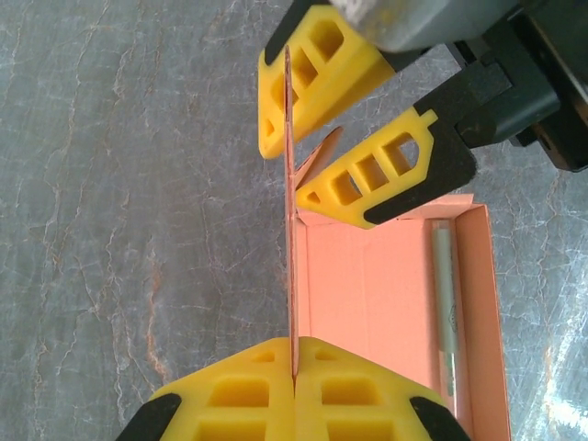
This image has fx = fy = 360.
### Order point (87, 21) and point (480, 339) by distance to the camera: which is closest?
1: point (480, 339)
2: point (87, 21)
1

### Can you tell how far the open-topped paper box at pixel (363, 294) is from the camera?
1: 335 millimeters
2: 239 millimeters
2

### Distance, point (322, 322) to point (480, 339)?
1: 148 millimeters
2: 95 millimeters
2

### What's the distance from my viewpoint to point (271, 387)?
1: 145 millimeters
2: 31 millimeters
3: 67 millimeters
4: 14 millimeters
3

